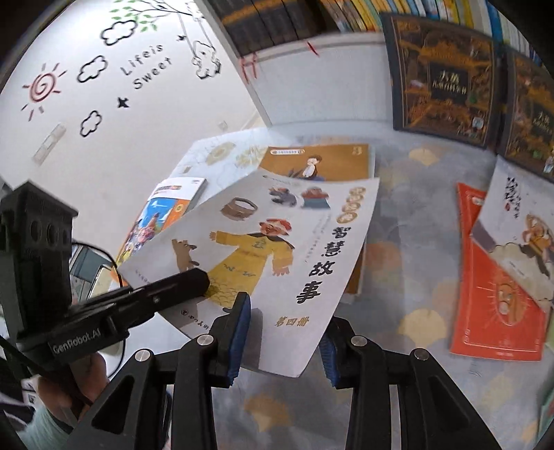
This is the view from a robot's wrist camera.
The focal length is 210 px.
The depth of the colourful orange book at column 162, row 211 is 42 centimetres.
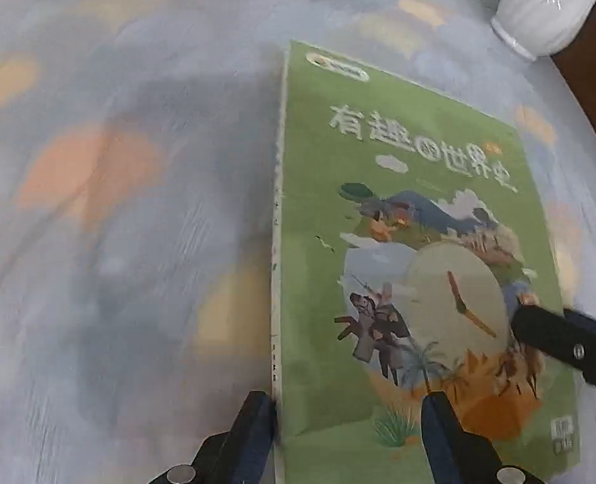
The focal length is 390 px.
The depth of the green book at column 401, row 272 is 15 centimetres.
